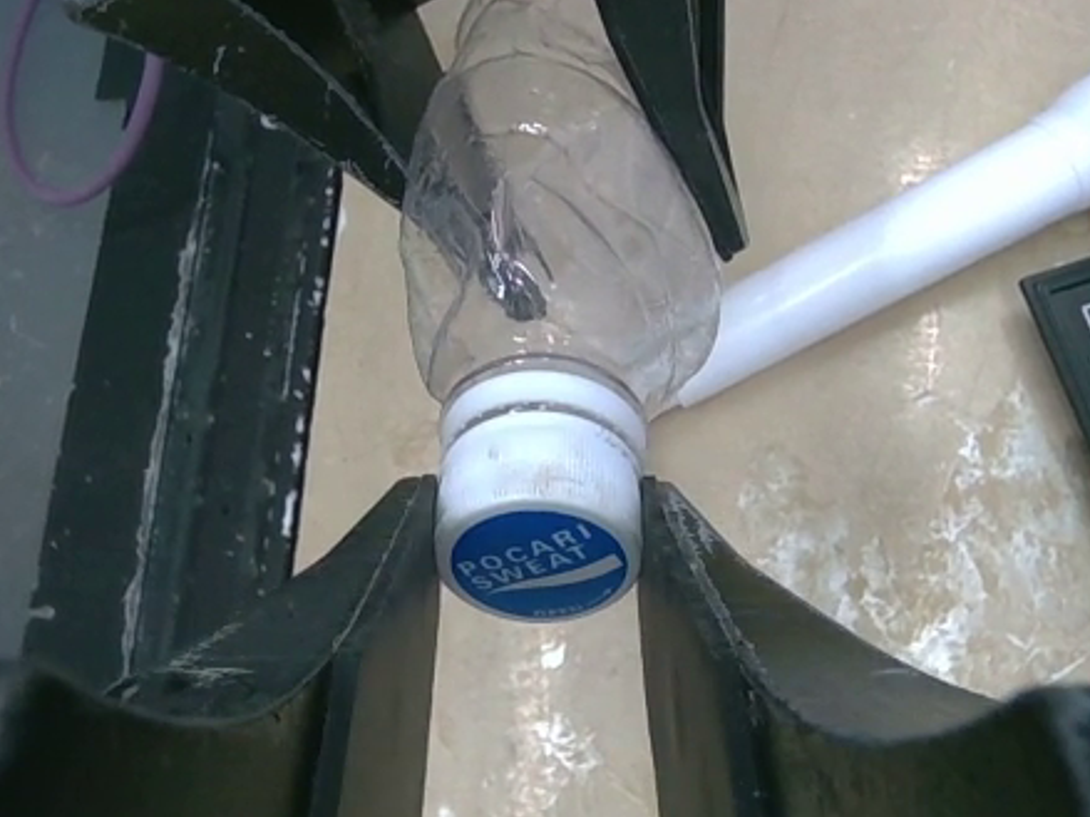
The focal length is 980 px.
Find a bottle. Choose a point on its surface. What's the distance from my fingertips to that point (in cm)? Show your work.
Where the fingertips would meet: at (541, 502), depth ≈ 14.9 cm
Bottle: at (562, 269), depth ≈ 15.5 cm
Forward = object depth − fingertip depth = 15.5 − 14.9 = 0.6 cm
Right of the fingertips ≈ 0.3 cm
Down from the fingertips ≈ -3.6 cm
Straight-line distance = √(forward² + right² + down²) = √(0.6² + 0.3² + (-3.6)²) = 3.7 cm
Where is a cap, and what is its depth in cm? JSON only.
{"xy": [540, 482], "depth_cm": 12.9}
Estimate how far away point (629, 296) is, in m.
0.159
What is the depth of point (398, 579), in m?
0.103
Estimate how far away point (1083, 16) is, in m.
0.368
